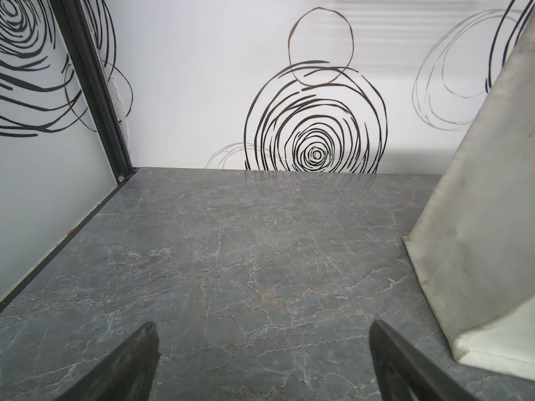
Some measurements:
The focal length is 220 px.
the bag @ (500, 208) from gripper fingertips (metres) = 0.213
